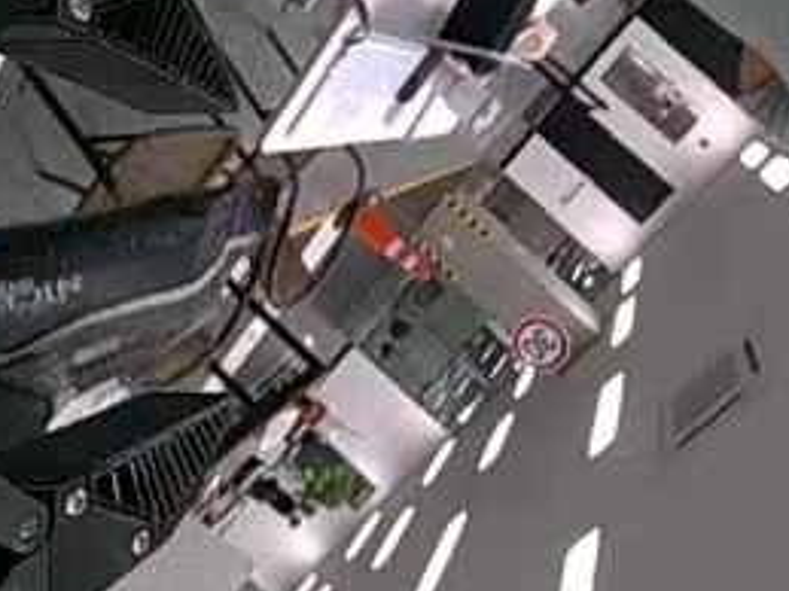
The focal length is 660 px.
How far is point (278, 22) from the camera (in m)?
2.293
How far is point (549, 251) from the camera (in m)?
9.890
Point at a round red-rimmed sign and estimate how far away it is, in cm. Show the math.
Pixel: (543, 342)
Edge pixels: (513, 344), (568, 344)
Apparent size = 568 - 513 = 55 px
Physical size: about 41.7 cm
Depth = focal length * physical size / apparent size = 660 * 41.7 / 55 = 500.4 cm
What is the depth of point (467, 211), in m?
7.711
